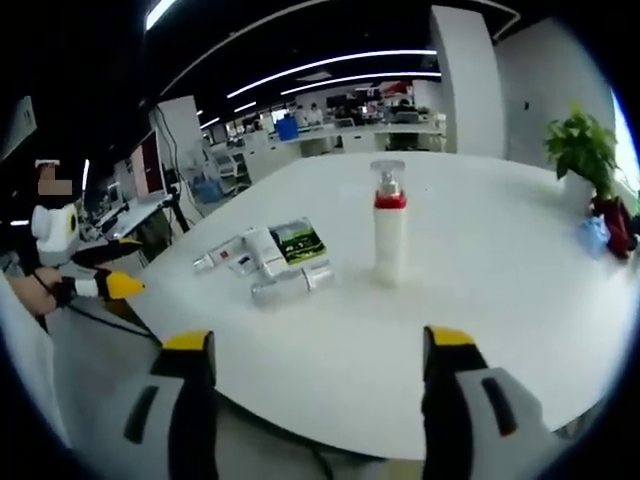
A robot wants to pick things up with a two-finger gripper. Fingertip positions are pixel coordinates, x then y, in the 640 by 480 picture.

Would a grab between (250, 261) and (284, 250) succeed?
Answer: Yes

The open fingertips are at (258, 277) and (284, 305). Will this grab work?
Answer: Yes

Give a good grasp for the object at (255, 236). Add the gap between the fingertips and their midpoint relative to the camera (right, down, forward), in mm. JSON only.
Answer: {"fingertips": [[253, 271], [285, 251]], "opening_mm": 73, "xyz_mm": [-87, 41, 373]}

